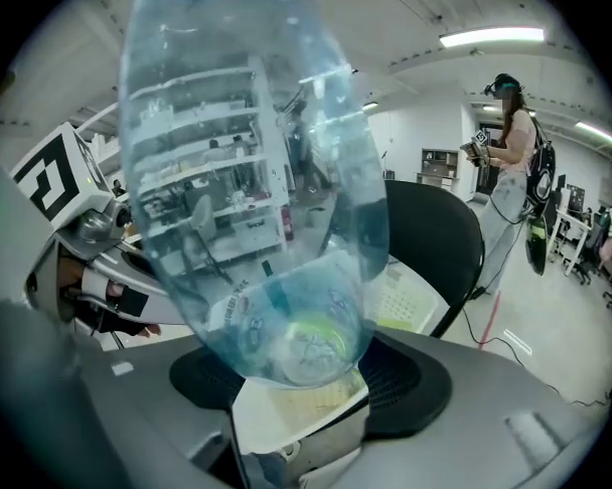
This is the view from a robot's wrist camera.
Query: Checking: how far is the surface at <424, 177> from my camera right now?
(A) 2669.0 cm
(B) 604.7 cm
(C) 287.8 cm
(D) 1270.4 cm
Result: C
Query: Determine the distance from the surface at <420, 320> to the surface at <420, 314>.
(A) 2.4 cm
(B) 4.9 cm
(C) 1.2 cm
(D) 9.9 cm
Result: C
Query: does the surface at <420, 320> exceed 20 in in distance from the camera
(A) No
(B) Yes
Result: A
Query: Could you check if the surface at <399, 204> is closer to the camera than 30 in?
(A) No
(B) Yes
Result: B
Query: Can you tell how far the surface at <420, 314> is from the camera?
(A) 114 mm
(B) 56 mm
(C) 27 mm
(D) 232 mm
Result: D
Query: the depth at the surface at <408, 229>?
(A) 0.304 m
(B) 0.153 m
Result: A
